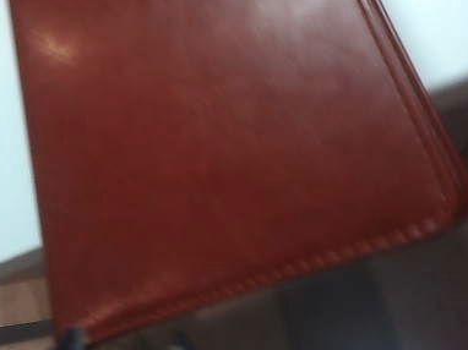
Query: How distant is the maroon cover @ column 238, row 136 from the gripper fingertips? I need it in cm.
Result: 8.5 centimetres.
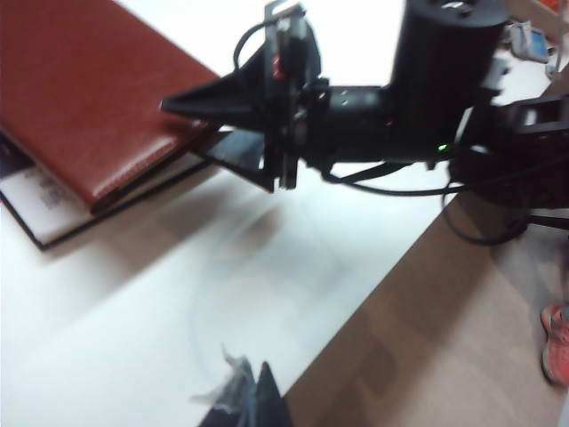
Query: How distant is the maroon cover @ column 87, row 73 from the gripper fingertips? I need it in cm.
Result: 30.1 centimetres.
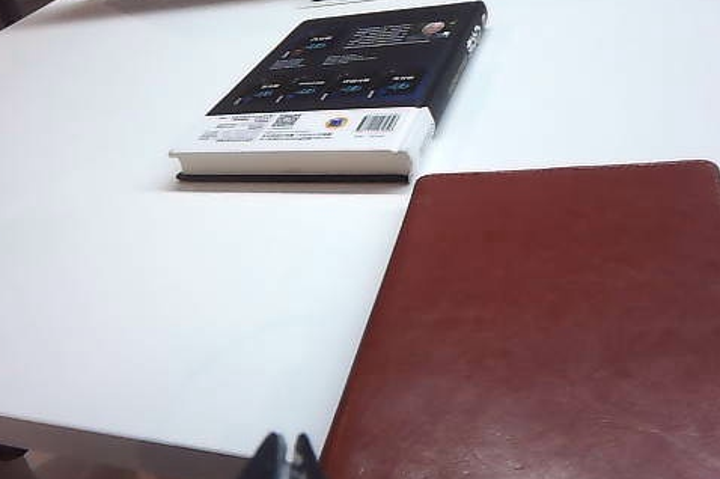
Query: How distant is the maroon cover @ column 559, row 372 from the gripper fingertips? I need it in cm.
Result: 17.6 centimetres.
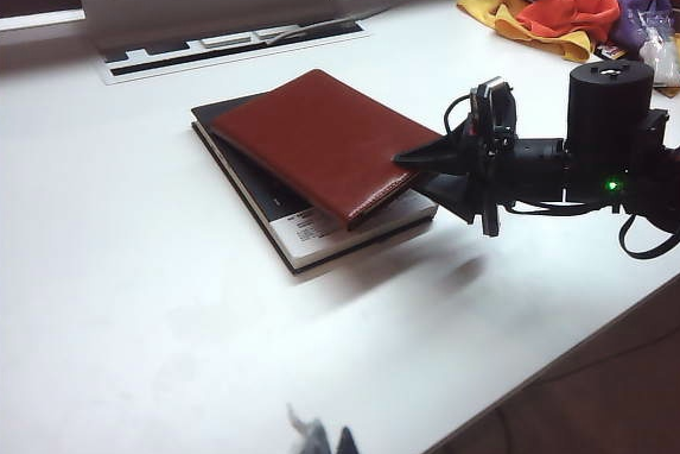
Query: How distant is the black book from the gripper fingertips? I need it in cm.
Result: 42.8 centimetres.
